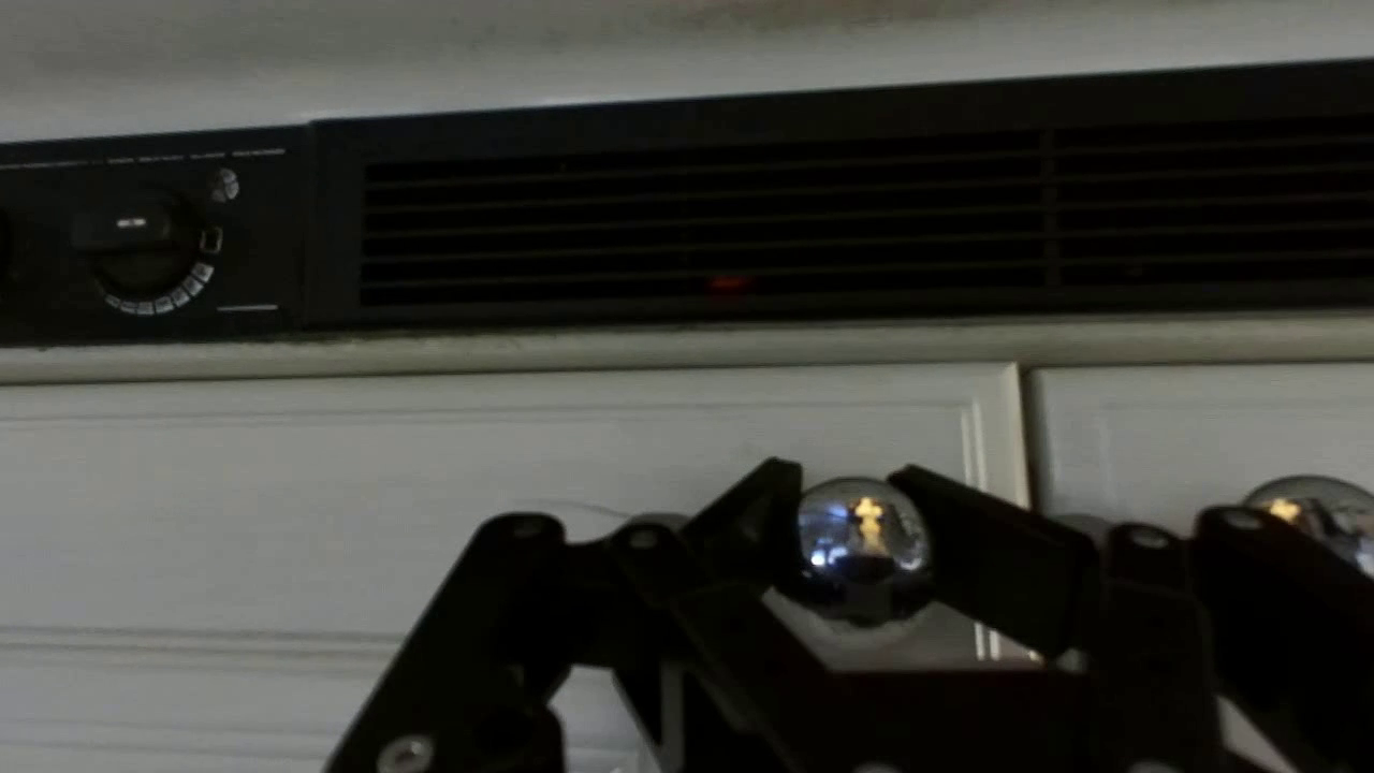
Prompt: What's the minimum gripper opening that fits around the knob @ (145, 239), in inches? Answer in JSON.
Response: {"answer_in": 1.3}

